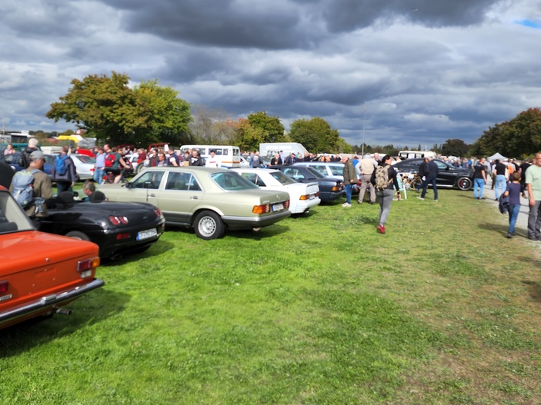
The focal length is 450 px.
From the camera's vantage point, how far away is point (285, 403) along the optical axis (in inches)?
140

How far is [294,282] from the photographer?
265 inches

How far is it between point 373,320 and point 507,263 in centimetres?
425

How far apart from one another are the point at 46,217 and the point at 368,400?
567 cm

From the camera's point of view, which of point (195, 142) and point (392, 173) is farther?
point (195, 142)

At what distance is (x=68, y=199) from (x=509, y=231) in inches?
377

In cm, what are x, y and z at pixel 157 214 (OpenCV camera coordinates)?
(-193, 20, 781)

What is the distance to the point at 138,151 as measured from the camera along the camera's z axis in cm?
2726

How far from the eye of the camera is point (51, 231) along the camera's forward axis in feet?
23.5

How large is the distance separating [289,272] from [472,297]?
8.76 ft

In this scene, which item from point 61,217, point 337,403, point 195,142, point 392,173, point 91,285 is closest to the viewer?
point 337,403

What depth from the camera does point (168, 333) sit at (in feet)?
15.8

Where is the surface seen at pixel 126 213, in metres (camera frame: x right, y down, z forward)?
(-2.27, 0.16, 7.25)

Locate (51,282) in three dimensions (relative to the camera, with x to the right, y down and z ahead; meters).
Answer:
(-1.98, 0.72, 4.21)

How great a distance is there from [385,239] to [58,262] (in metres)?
7.53

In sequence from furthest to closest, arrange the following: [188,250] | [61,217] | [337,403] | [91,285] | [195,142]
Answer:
[195,142], [188,250], [61,217], [91,285], [337,403]

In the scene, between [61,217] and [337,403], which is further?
[61,217]

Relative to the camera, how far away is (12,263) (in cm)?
382

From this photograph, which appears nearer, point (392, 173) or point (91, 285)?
point (91, 285)

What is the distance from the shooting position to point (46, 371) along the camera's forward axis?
398 cm

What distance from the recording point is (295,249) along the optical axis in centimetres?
896

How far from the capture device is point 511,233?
1071cm

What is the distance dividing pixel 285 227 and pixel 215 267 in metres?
4.36
